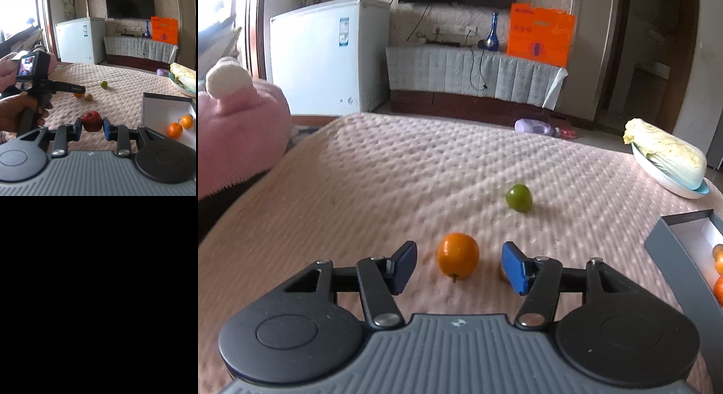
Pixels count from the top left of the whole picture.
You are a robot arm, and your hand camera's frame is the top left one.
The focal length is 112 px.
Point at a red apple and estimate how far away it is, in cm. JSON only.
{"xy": [92, 121], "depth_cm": 12.8}
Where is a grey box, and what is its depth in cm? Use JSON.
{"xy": [165, 96], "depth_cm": 27.4}
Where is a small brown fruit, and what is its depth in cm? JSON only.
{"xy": [88, 96], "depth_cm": 35.3}
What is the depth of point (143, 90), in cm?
37.8
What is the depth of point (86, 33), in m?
1.652
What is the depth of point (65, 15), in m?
2.086
